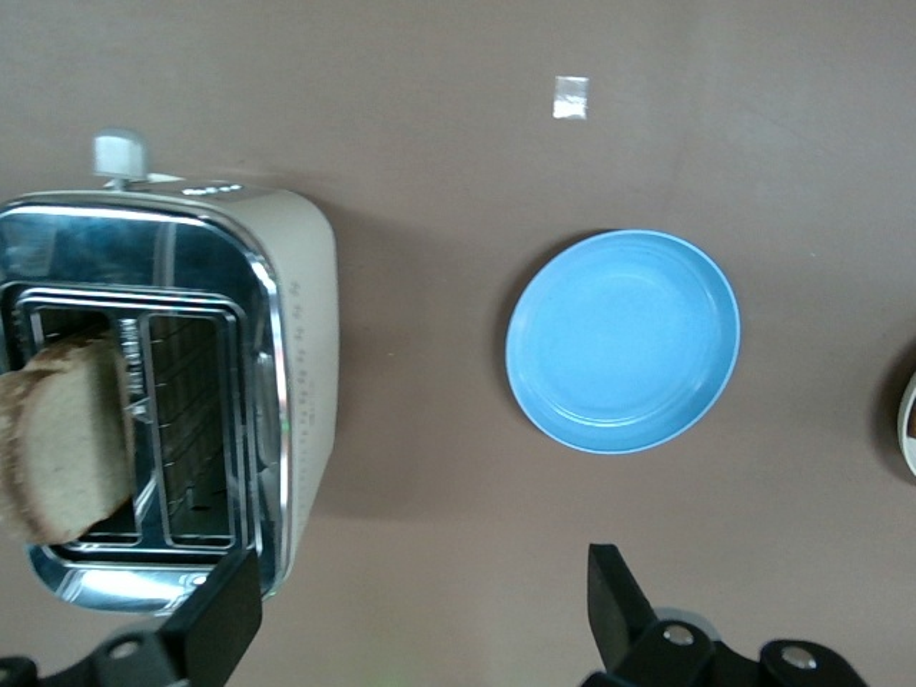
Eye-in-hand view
the blue plate at (621, 342) distance from fingertips - 36 cm.
fingertips to the slice at (65, 432) along approach axis - 11 cm.
fingers to the toaster at (208, 278) forward along the gripper's axis - 11 cm.
the slice at (65, 432) lateral side relative to the gripper - Left.
horizontal and vertical end effector correction for the toaster at (208, 278) - 11 cm to the left, then 9 cm up.
